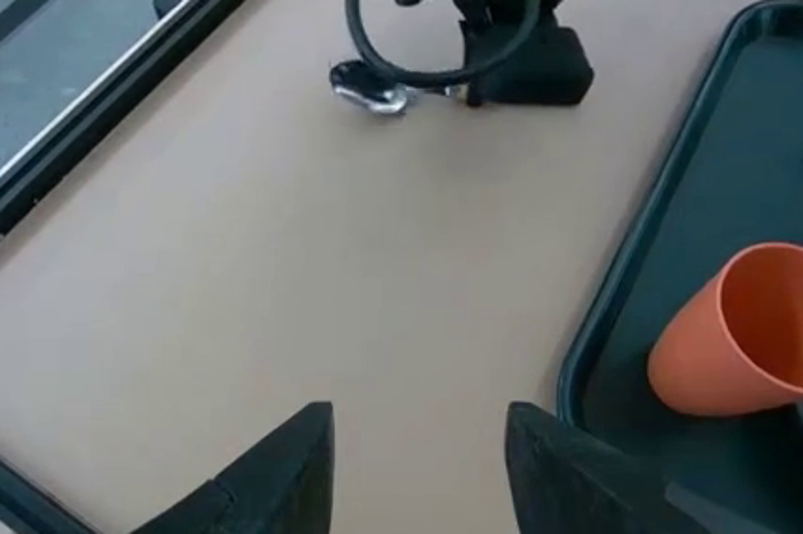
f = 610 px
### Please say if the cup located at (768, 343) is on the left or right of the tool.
Right

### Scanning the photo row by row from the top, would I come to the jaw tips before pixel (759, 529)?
Yes

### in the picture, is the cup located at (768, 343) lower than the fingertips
No

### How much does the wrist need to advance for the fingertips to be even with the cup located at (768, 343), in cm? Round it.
22 cm

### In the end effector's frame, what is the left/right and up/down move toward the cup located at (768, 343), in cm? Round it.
Right 21 cm, down 7 cm

